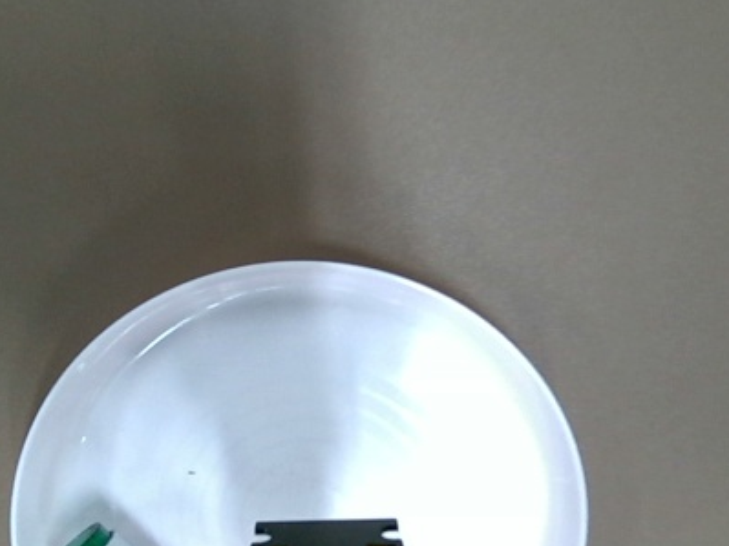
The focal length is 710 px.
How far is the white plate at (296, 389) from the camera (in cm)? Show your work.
Actual span ≈ 17.7 cm
Opposite edges: (15, 490), (575, 449)
Span in pixels = √((575 - 15)² + (490 - 449)²) = 561 px
Depth = focal length × actual span / span in pixels = 710 × 17.7 / 561 = 22.4 cm
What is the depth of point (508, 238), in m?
0.225
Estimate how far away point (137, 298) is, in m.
0.221
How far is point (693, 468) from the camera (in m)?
0.251
